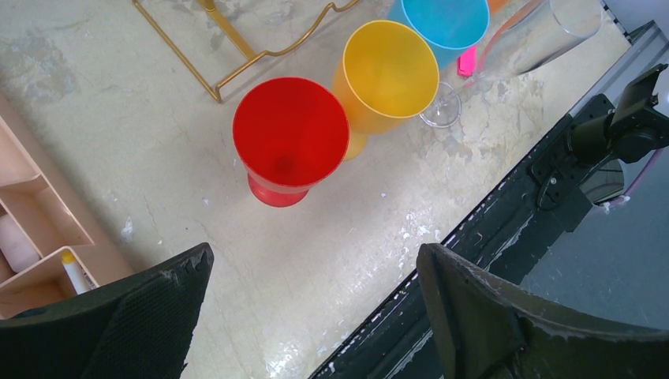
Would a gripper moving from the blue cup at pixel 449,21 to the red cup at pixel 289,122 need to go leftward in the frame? yes
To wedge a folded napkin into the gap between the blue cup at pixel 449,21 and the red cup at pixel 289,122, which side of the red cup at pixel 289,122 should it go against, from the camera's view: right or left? right
